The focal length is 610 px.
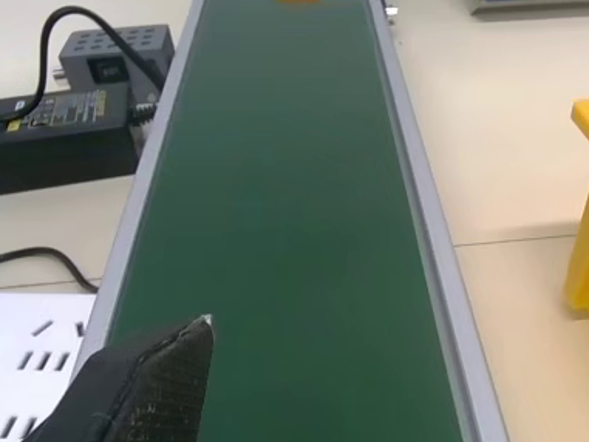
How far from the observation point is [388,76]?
0.266 m

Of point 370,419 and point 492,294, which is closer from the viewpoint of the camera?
point 370,419

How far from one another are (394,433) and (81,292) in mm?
190

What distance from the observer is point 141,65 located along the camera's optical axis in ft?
1.147

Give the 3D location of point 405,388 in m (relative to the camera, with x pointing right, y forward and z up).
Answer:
(0.027, 0.143, -0.041)

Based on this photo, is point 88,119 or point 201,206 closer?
point 201,206

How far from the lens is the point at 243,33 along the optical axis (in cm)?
32.2

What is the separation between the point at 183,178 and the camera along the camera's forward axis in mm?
225

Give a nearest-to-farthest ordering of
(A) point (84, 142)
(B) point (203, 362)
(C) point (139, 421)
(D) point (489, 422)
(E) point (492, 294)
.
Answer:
(C) point (139, 421)
(B) point (203, 362)
(D) point (489, 422)
(E) point (492, 294)
(A) point (84, 142)

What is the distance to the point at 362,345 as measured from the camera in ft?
0.509

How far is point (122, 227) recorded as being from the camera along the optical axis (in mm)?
206

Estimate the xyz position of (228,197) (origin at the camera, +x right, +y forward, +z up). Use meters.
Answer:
(-0.022, 0.213, 0.008)

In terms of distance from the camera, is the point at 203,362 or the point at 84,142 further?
the point at 84,142

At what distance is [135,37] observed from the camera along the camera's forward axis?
41.7cm

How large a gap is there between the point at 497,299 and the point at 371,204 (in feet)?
0.272

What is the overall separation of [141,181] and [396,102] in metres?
0.103

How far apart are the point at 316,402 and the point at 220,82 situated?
0.579 feet

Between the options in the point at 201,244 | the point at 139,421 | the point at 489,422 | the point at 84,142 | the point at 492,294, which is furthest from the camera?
the point at 84,142

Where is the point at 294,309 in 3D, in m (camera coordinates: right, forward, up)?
(0.000, 0.168, -0.025)

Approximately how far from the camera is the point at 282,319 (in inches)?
6.54

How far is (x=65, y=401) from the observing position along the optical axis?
7.2 cm

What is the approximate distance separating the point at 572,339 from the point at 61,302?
0.643ft
